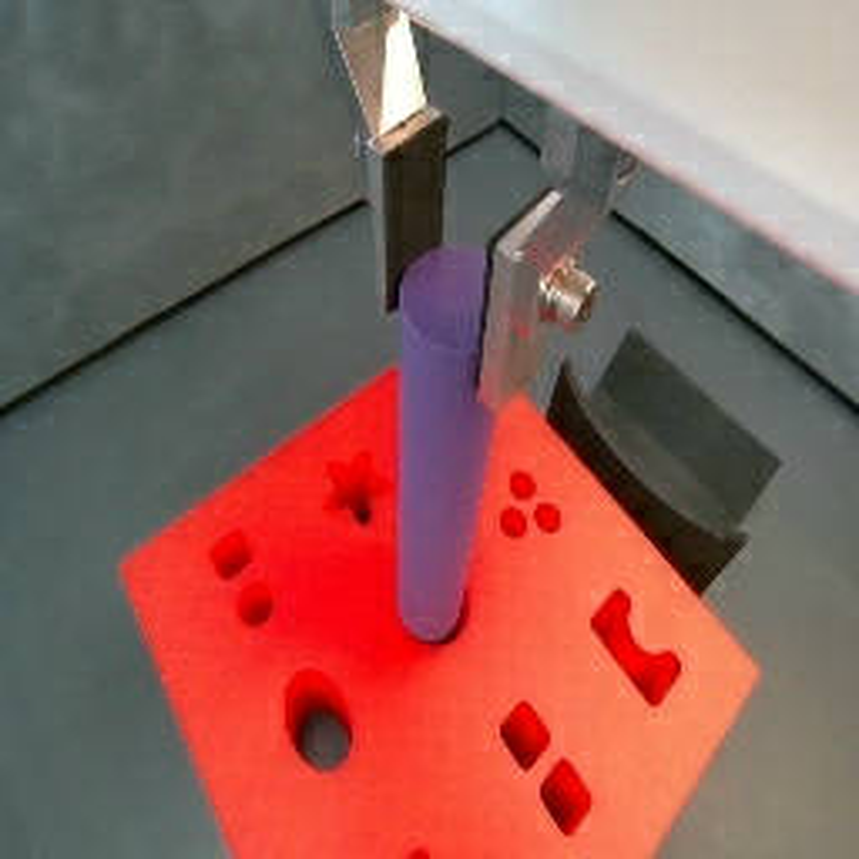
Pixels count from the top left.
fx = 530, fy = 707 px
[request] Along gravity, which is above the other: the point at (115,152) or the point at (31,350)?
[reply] The point at (115,152).
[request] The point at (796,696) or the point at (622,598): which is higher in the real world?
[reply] The point at (622,598).
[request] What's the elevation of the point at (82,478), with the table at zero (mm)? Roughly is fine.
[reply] 0mm.
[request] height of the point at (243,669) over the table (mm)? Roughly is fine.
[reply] 50mm.
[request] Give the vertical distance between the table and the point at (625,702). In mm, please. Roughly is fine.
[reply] 51mm.
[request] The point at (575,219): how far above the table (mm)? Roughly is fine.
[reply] 229mm.
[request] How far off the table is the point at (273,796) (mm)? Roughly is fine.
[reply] 52mm.
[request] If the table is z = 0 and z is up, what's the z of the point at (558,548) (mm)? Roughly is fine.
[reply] 48mm.
